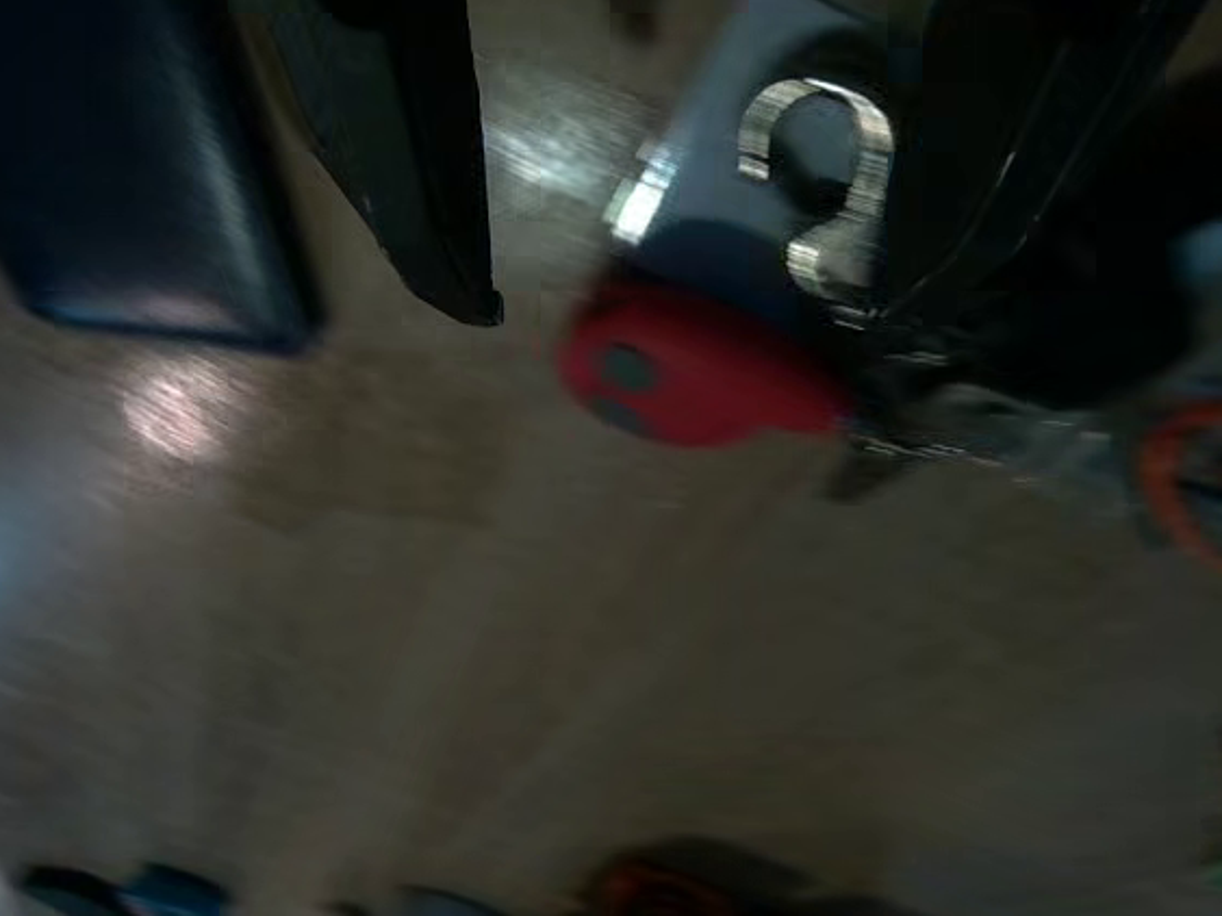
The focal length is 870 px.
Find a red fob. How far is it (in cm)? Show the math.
Location: (697, 367)
Opposite edges: (571, 325), (828, 430)
Apparent size = √((828 − 571)² + (430 − 325)²) = 278 px
Physical size ≈ 5.1 cm
Depth = focal length × physical size ÷ apparent size = 870 × 5.1 ÷ 278 = 16.0 cm
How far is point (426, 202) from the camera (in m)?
0.082
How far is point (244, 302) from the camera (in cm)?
17.9
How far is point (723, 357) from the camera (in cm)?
15.0
